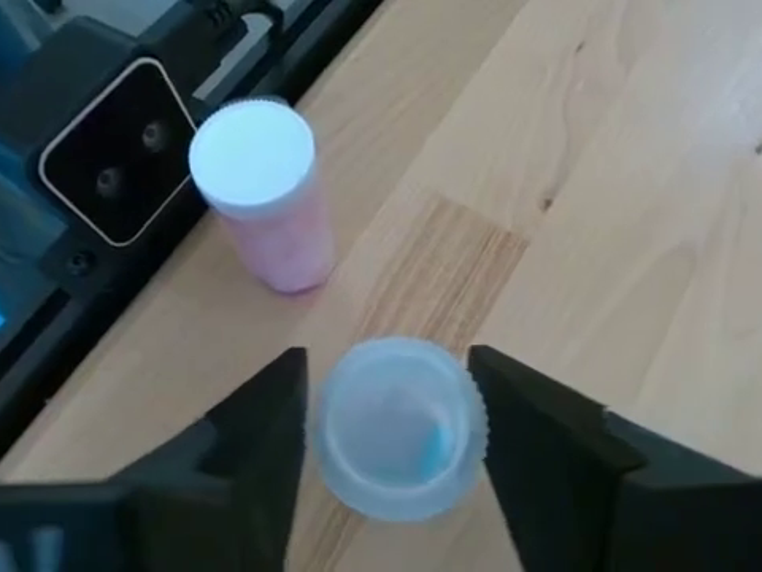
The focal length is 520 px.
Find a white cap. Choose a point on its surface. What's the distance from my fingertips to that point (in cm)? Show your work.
Where the fingertips would meet: at (398, 374), depth ≈ 10.9 cm
White cap: at (253, 143), depth ≈ 10.8 cm
Ahead = object depth − fingertip depth = 10.8 − 10.9 = -0.1 cm
Right of the fingertips ≈ -3.0 cm
Down from the fingertips ≈ -4.8 cm
Total distance = √(ahead² + right² + down²) = √((-0.1)² + (-3.0)² + (-4.8)²) = 5.7 cm
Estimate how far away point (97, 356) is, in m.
0.160
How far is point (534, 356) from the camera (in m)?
0.152
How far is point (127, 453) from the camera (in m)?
0.148
